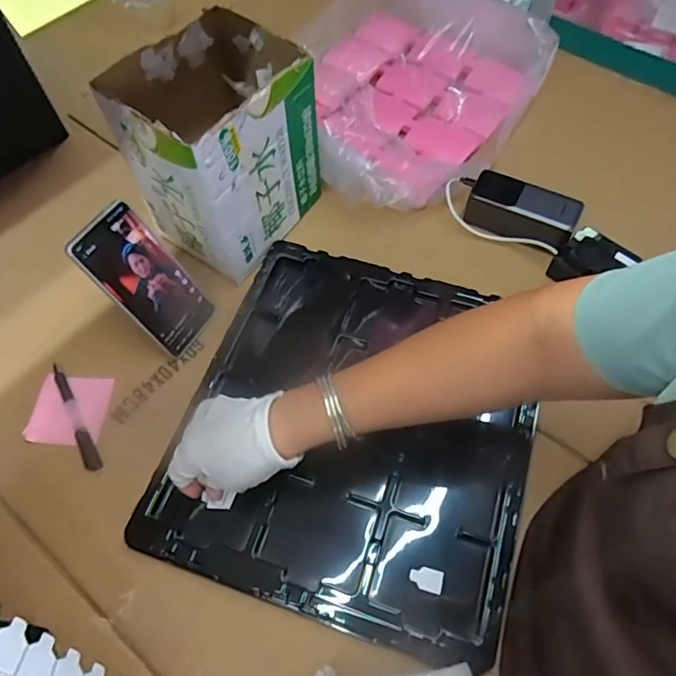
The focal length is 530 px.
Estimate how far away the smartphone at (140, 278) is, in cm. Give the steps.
Edges: (90, 222), (198, 334)
Real span across the view ≈ 16.1 cm
Apparent span = √((198 - 90)² + (334 - 222)²) = 156 px
Depth = focal length · real span / apparent span = 530 · 16.1 / 156 = 54.7 cm
